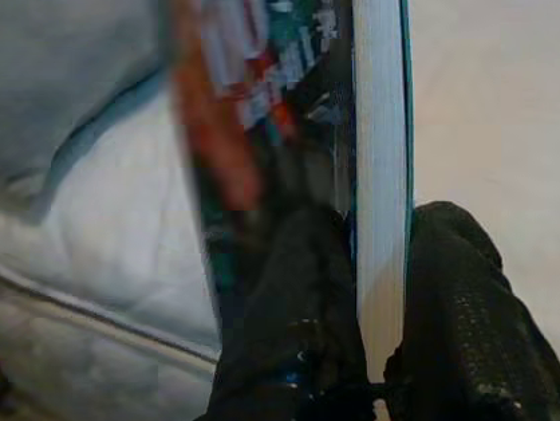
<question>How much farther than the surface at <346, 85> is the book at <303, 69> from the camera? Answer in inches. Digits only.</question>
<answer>1.0</answer>
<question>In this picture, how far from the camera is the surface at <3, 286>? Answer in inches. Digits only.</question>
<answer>19.9</answer>
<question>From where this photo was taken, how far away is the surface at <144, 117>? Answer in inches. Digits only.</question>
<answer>21.1</answer>
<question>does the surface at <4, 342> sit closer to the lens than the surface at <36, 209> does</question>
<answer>no</answer>
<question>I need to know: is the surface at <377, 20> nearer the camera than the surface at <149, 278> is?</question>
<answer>yes</answer>
